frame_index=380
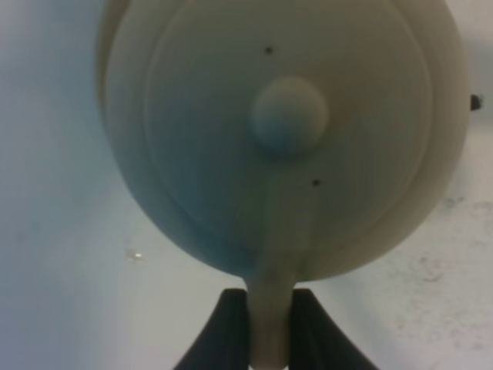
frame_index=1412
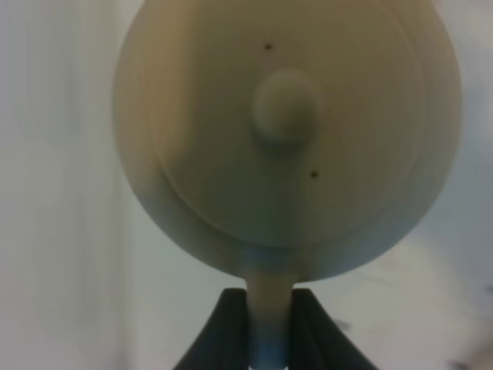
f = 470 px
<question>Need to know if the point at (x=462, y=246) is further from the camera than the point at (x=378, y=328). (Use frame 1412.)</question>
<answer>No</answer>
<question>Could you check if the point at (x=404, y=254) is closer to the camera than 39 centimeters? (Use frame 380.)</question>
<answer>Yes</answer>
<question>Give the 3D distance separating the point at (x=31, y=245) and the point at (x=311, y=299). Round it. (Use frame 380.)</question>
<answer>12 centimeters</answer>
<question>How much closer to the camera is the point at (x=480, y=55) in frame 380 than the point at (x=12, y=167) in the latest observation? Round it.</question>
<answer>20 centimeters</answer>
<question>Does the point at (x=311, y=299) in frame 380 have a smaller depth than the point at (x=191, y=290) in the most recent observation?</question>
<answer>Yes</answer>
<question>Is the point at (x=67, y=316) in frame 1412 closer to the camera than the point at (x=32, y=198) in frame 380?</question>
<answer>No</answer>
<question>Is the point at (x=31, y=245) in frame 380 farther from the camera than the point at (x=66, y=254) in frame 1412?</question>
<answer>No</answer>
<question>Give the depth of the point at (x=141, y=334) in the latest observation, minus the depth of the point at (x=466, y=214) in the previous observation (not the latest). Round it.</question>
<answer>24 centimeters</answer>
